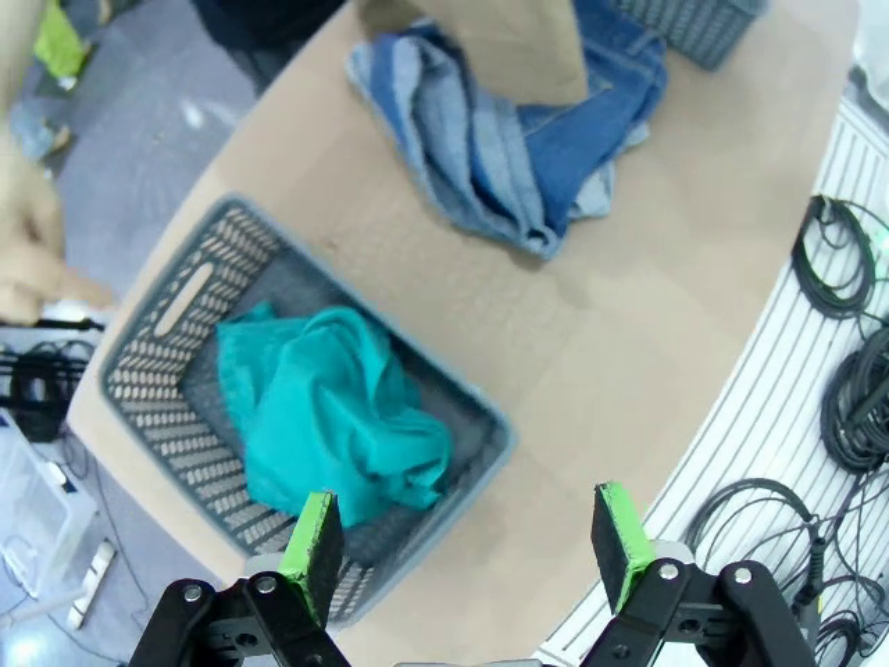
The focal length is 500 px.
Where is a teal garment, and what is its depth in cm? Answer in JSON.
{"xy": [322, 402], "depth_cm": 38.9}
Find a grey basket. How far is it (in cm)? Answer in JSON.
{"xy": [159, 374], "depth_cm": 44.6}
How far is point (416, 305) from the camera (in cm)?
48.3
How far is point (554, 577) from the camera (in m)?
0.45
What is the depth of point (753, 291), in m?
0.46
